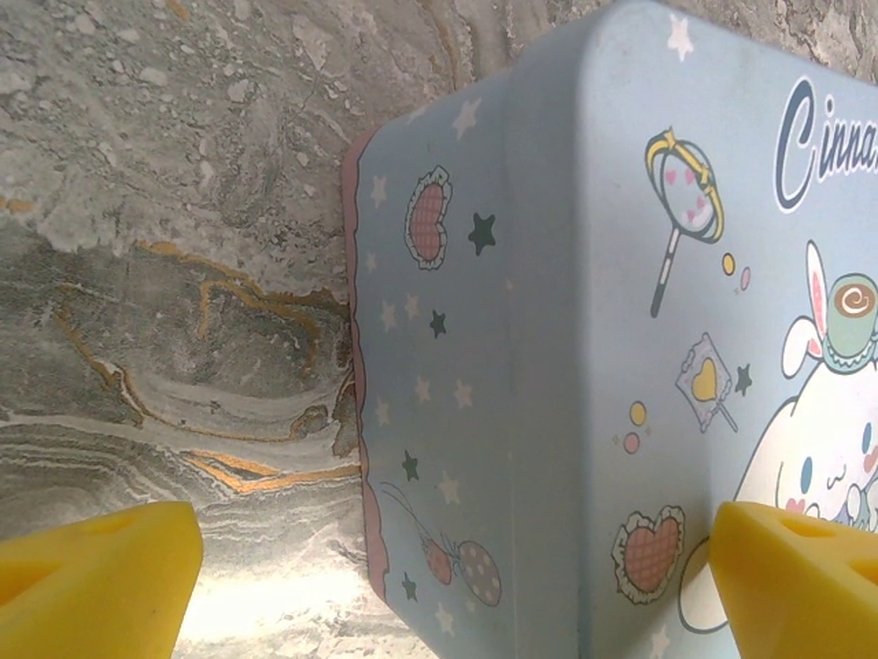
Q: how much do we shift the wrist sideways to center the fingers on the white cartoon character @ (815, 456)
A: Right: 7.9 centimeters
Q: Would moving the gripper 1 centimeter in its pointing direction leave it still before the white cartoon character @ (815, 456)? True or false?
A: True
